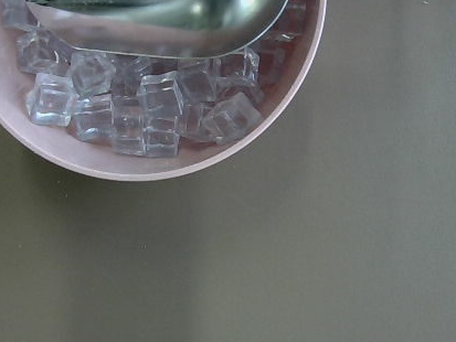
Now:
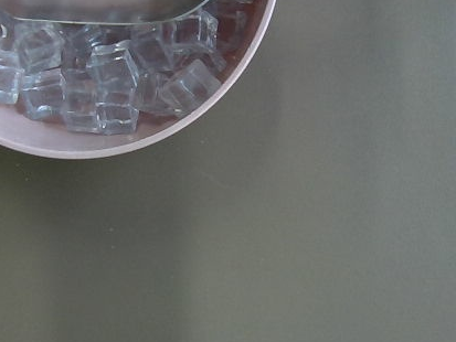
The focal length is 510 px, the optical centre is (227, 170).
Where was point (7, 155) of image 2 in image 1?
[48, 172]
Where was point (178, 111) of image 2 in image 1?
[219, 139]
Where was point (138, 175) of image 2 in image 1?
[172, 196]
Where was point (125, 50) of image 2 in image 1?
[173, 81]
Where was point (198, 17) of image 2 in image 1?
[243, 53]
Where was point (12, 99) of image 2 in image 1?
[64, 122]
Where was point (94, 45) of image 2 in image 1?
[143, 75]
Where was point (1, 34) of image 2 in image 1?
[55, 60]
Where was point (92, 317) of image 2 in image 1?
[122, 330]
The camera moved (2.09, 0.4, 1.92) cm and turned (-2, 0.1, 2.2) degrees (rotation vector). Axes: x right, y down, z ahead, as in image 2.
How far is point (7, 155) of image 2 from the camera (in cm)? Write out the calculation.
In image 1: (48, 172)
Lens distortion: small
With the camera's turn undone = (48, 172) rotated by (2, -0.1, -2.2) degrees = (47, 161)
Disparity in x = 47 - 7 = 40 px
Pixels from centre = 47 - 227 = -180 px
Depth = (focal length * move right - pixels from centre * move ahead) / disparity = (510 * 2.09 - (-180) * 1.92) / 40 = (1065.9 - (-345.6)) / 40 = 1411.5 / 40 = 35.3 cm
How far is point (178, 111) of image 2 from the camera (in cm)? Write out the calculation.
In image 1: (219, 139)
Lens distortion: small
With the camera's turn undone = (219, 139) rotated by (2, -0.1, -2.2) degrees = (217, 121)
Disparity in x = 217 - 178 = 39 px
Pixels from centre = 217 - 227 = -10 px
Depth = (focal length * move right - pixels from centre * move ahead) / disparity = (510 * 2.09 - (-10) * 1.92) / 39 = (1065.9 - (-19.2)) / 39 = 1085.1 / 39 = 27.8 cm
